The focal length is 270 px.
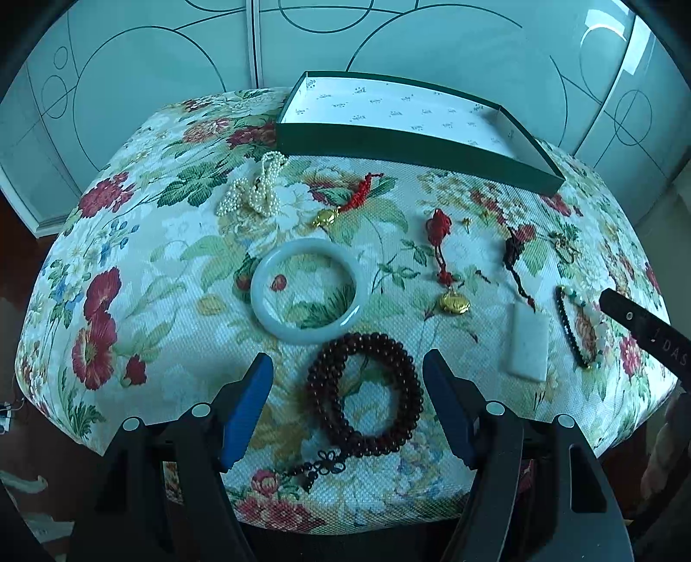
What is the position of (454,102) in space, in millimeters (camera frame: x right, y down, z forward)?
(171, -303, 327)

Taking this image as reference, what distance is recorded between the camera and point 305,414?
0.125m

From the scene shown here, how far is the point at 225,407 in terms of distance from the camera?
75 millimetres

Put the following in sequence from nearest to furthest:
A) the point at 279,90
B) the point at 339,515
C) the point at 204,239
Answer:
the point at 339,515, the point at 204,239, the point at 279,90

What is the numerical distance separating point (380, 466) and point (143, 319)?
0.568 ft

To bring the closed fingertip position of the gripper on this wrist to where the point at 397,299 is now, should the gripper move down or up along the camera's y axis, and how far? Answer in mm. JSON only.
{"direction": "up", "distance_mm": 28}

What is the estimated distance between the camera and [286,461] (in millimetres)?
112

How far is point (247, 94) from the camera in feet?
1.051

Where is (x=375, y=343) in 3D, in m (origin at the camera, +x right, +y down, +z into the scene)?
(0.015, 0.029, 0.141)

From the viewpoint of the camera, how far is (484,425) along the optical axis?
0.222ft

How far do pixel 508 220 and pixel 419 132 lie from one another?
6.07 inches

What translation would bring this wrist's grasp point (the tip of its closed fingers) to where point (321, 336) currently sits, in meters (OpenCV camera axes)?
(-0.014, -0.009, 0.010)

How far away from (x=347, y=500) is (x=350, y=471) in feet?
0.056

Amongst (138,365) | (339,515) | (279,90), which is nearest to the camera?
(339,515)

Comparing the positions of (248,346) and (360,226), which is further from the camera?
(360,226)

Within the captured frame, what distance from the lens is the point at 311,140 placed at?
21.2 cm

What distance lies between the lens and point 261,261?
157 mm

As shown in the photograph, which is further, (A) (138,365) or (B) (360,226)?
(B) (360,226)

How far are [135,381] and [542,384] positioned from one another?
0.270m

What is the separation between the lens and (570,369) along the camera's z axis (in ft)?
0.476

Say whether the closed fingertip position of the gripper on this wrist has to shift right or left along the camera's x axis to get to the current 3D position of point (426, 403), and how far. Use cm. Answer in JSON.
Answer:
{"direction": "right", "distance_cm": 4.4}

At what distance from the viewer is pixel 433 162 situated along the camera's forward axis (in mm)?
230

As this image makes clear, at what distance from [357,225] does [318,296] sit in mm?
64

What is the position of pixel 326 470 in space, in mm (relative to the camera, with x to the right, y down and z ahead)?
(-11, 89, 109)

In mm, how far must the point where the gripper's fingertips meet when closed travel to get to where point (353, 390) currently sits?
20

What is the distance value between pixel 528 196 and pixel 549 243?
69 millimetres

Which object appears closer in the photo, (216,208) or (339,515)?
(339,515)
